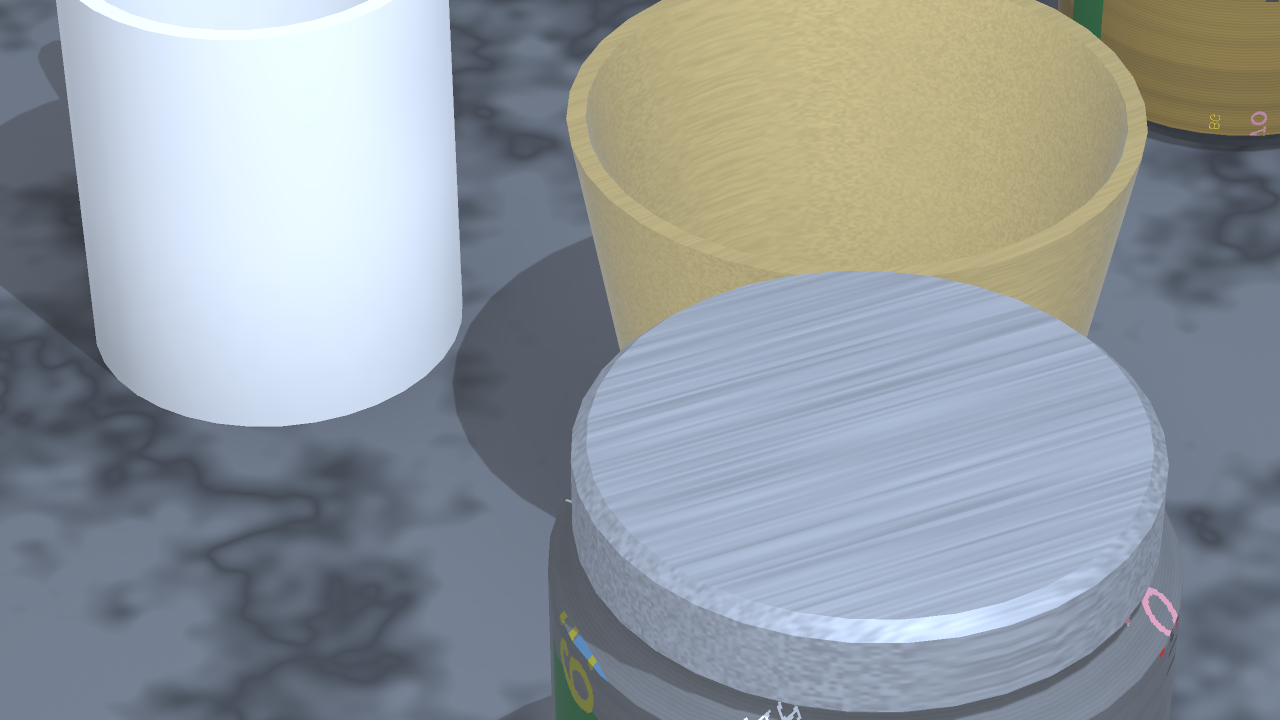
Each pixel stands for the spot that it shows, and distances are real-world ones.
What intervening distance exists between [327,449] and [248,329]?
2.5 cm

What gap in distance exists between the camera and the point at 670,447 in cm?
47.1

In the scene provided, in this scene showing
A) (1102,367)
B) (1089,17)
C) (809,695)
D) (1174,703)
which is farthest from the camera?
(1089,17)

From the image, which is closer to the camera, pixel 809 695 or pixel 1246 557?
pixel 809 695

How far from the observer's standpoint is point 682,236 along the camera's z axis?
1.816 feet

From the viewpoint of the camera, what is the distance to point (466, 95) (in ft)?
2.383

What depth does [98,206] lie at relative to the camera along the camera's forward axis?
24.84 inches

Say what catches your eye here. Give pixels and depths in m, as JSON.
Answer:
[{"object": "jar", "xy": [864, 516], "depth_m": 0.459}]

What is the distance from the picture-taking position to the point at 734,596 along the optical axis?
0.448 m

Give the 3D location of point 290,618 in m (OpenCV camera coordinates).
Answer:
(-0.056, 0.042, 0.602)

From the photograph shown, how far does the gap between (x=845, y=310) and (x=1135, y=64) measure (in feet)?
0.738

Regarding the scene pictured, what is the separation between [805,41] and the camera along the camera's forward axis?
61.9 centimetres

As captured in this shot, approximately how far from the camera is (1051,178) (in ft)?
1.997

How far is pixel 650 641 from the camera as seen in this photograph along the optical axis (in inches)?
18.08

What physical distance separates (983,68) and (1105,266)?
0.169 ft

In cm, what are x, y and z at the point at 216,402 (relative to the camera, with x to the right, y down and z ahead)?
(-7.3, 0.7, 64.0)

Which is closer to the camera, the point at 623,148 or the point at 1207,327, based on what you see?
the point at 623,148

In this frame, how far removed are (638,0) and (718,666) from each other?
321 millimetres
